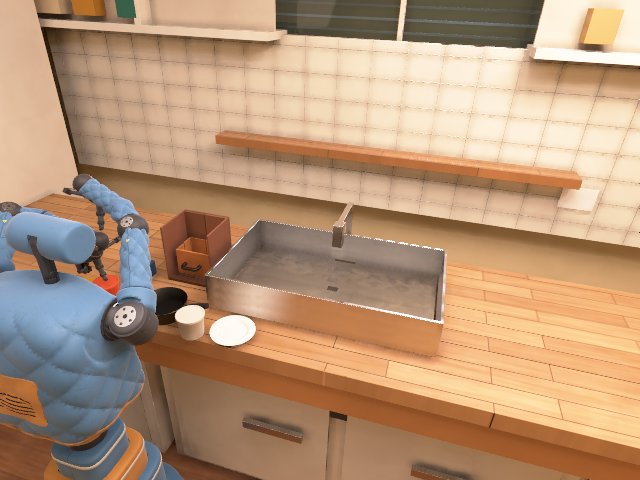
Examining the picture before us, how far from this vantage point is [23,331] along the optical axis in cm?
105.6

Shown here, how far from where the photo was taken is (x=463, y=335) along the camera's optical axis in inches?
64.02

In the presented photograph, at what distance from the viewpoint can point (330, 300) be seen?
1.525 metres

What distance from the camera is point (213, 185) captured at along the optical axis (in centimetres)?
301.9

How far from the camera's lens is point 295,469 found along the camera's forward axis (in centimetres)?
188.8

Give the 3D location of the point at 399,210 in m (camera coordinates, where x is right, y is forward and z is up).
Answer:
(0.477, 2.551, 0.177)

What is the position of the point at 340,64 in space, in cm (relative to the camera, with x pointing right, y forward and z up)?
(10.9, 225.9, 93.2)

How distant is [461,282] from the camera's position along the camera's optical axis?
1.939m

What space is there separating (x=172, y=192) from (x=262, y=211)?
716 millimetres

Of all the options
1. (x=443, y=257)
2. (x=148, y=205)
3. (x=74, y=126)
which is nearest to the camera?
(x=443, y=257)

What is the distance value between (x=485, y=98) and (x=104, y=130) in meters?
2.407

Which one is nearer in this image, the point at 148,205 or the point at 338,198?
the point at 338,198

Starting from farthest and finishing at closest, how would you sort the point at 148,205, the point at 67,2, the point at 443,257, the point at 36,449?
the point at 148,205 > the point at 67,2 > the point at 36,449 > the point at 443,257

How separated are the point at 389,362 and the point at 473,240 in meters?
1.445

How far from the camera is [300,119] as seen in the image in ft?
8.073

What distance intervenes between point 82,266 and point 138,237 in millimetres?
574

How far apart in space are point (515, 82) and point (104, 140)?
257.4 centimetres

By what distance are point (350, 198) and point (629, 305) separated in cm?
148.3

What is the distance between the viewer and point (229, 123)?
2.597 meters

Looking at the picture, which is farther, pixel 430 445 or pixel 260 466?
pixel 260 466

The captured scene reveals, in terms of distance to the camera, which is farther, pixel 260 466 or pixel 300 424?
pixel 260 466

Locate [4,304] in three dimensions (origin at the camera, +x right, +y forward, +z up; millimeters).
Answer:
(-814, 1098, -167)

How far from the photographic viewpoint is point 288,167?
262.4 centimetres
